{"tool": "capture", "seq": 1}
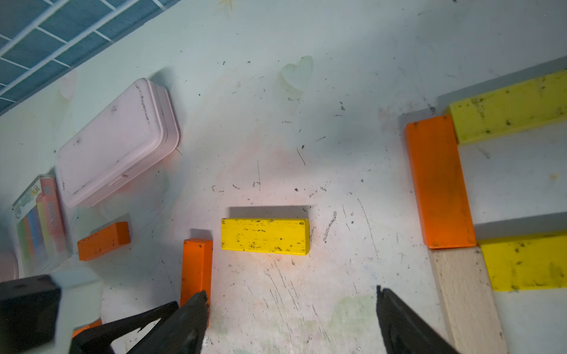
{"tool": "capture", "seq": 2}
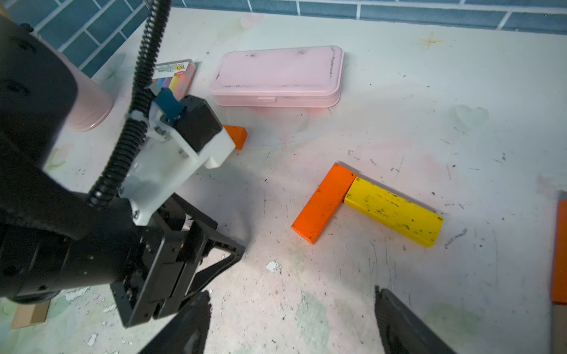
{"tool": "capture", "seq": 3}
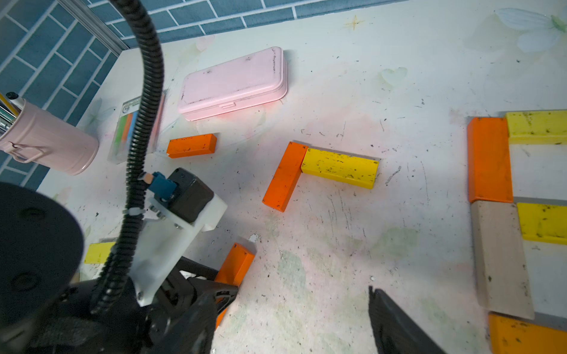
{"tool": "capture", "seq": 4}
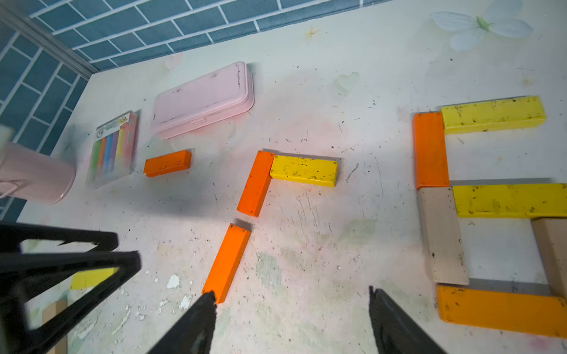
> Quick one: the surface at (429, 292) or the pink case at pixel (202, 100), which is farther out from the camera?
the pink case at pixel (202, 100)
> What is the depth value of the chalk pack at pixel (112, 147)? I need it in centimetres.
42.3cm
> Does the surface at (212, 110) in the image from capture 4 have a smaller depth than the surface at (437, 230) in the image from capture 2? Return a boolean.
false
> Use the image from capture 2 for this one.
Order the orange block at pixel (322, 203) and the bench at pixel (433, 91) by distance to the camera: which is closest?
the orange block
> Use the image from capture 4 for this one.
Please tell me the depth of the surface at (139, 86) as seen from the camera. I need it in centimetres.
50.3cm
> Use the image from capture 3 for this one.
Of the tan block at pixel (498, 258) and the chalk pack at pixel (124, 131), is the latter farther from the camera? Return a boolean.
true
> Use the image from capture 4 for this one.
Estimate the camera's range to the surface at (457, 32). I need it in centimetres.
28.9cm
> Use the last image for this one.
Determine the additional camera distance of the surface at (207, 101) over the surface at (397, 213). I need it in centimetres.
12.9cm
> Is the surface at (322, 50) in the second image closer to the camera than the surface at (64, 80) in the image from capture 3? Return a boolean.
true
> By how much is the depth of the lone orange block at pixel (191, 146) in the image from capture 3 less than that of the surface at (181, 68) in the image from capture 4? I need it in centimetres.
13.3cm
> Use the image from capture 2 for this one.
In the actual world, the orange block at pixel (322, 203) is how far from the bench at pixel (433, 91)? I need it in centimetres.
21.1cm
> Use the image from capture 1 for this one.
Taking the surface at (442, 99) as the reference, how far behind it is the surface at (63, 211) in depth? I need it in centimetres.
18.1cm
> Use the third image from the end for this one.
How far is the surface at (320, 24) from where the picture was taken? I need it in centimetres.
37.6cm
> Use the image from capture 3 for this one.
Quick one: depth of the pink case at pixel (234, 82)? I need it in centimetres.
34.6cm
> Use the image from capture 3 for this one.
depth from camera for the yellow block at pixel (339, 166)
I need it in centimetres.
24.8cm
